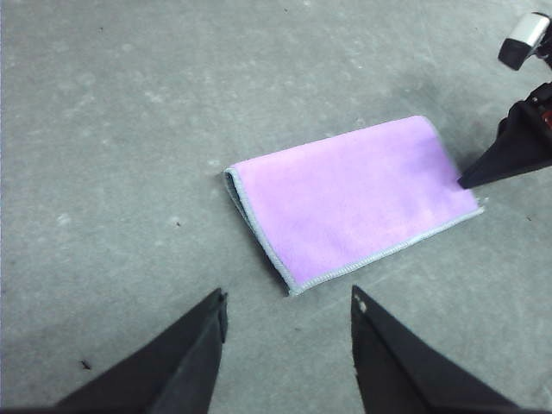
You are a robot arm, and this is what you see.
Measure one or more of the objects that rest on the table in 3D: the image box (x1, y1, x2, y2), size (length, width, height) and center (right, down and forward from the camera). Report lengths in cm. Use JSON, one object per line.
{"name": "pink cloth", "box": [226, 116, 480, 294], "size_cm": [24.4, 12.5, 1.7], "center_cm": [8.6, -1.6, 36.7]}

